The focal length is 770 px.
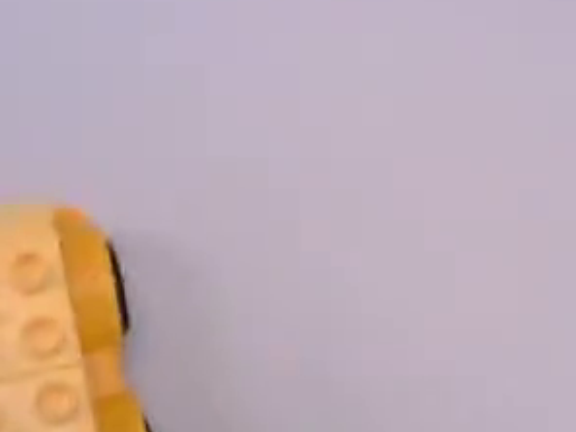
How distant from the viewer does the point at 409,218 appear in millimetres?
269

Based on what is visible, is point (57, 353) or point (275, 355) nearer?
point (57, 353)

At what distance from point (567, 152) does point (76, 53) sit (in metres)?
0.185

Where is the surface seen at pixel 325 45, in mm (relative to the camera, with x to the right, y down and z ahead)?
(15, -62, 286)

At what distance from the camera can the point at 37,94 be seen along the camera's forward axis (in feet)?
0.818

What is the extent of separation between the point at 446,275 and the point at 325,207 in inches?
1.92

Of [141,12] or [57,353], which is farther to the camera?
[141,12]

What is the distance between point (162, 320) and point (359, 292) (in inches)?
2.52

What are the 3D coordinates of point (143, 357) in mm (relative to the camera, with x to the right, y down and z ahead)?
(-42, 41, 227)

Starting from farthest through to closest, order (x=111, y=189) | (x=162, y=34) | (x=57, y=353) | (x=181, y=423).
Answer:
(x=162, y=34)
(x=111, y=189)
(x=181, y=423)
(x=57, y=353)

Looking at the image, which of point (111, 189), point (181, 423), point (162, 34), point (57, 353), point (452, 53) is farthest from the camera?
point (452, 53)

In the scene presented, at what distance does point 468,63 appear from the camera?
30.3 centimetres

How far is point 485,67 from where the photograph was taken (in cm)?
30.4

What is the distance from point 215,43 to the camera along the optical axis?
273 mm

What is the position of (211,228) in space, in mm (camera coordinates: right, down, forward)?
(-24, 4, 248)

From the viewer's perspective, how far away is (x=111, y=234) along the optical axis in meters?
0.239

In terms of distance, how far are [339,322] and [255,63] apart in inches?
3.75

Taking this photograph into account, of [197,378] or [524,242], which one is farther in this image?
[524,242]

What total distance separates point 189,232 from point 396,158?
0.263 feet

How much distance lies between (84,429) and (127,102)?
0.115 m

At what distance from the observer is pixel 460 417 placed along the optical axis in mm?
246

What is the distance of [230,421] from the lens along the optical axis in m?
0.226

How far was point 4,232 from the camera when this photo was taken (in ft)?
0.630
